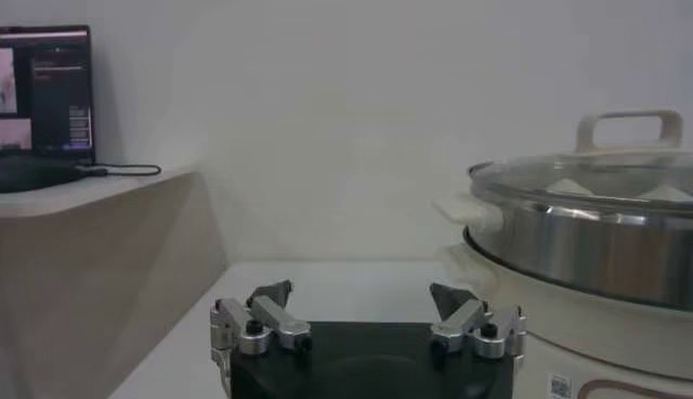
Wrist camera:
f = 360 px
larger camera distance point column 413, row 295 or point column 355, row 99: Point column 355, row 99.
point column 541, row 56 observed depth: 63.0 centimetres.
distance from camera to point column 42, row 182: 46.0 centimetres.
depth reading for point column 315, row 266: 69.3 centimetres.
line length point column 413, row 295 to point column 208, row 307: 33.3 centimetres.
